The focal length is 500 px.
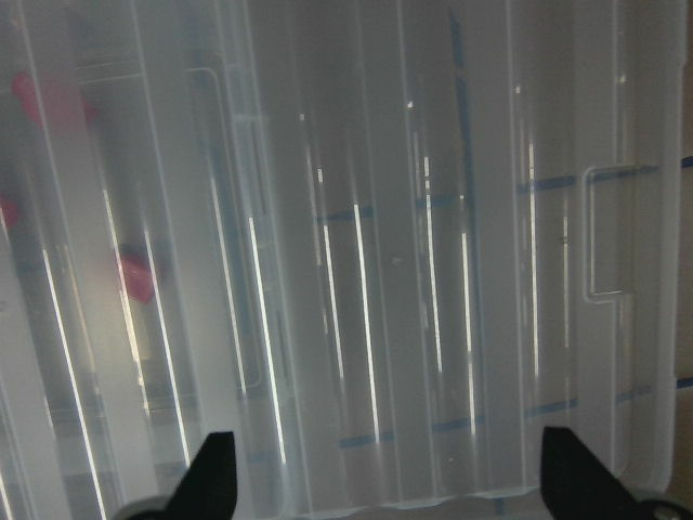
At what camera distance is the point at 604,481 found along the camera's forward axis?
4.66 inches

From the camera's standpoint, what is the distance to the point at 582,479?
122 mm

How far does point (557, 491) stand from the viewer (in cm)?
13.6
